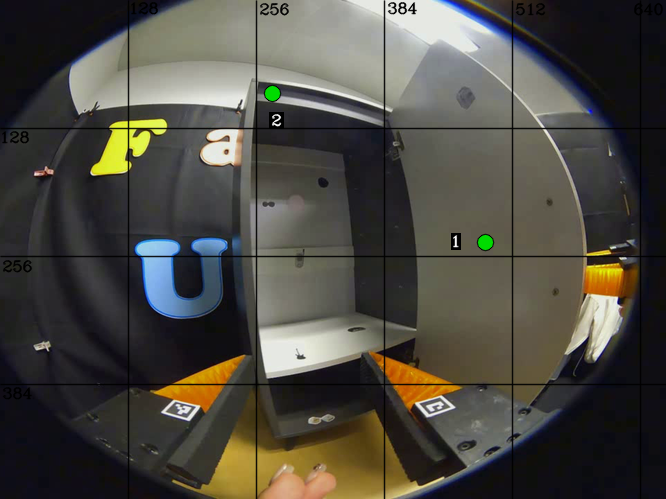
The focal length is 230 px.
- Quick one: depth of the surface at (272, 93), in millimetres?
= 360
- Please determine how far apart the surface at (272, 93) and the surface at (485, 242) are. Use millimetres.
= 538
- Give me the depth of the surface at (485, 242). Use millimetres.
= 317
